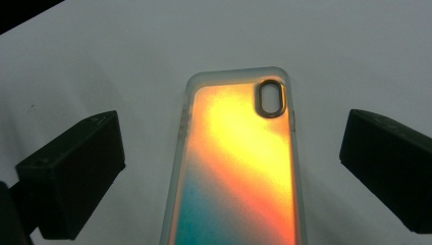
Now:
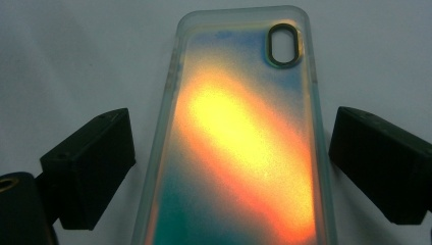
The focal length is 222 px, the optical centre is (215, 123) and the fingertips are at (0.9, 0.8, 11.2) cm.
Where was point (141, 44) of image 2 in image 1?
[158, 99]
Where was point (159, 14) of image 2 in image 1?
[172, 74]
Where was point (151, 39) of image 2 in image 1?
[166, 94]
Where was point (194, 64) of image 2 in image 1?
[200, 115]
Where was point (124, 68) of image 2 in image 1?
[145, 119]
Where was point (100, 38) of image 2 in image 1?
[126, 93]
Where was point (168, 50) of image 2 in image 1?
[179, 105]
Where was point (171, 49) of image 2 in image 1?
[182, 105]
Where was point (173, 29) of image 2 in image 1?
[183, 87]
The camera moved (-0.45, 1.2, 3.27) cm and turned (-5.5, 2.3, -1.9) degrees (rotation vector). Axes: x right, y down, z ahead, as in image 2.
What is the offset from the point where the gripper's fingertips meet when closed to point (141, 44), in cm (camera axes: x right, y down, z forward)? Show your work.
Match in image 1: (158, 99)
Lens distortion: small
Without the rotation = (158, 99) rotated by (5.5, -2.3, 1.9) degrees = (149, 75)
Parallax in y = 75 - 44 = 31 px
Pixels from centre = 75 - 123 = -48 px
Depth = (focal length * move down - pixels from centre * move ahead) / parallax = (222 * 1.2 - (-48) * 3.27) / 31 = (266.4 - (-156.96)) / 31 = 423.36 / 31 = 13.7 cm
Right of the camera = (x - centre x) * depth / focal length = (141 - 215) * 13.7 / 222 = -4.6 cm
Down from the camera = (y - centre y) * depth / focal length = (44 - 123) * 13.7 / 222 = -4.9 cm
Offset = (right, down, depth) - fingertips = (-4.6, -4.9, 13.7) - (0.9, 0.8, 11.2) = (-5.5, -5.7, 2.5) cm
Would the fingertips close on that exact spot? no
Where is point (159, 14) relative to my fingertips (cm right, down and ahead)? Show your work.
Match in image 1: (172, 74)
Lens distortion: small
Without the rotation = (172, 74) rotated by (5.5, -2.3, 1.9) degrees = (163, 49)
Parallax in y = 49 - 14 = 35 px
Pixels from centre = 49 - 123 = -74 px
Depth = (focal length * move down - pixels from centre * move ahead) / parallax = (222 * 1.2 - (-74) * 3.27) / 35 = (266.4 - (-241.98)) / 35 = 508.38 / 35 = 14.5 cm
Right of the camera = (x - centre x) * depth / focal length = (159 - 215) * 14.5 / 222 = -3.7 cm
Down from the camera = (y - centre y) * depth / focal length = (14 - 123) * 14.5 / 222 = -7.1 cm
Offset = (right, down, depth) - fingertips = (-3.7, -7.1, 14.5) - (0.9, 0.8, 11.2) = (-4.6, -7.9, 3.3) cm
Would the fingertips close on that exact spot? no
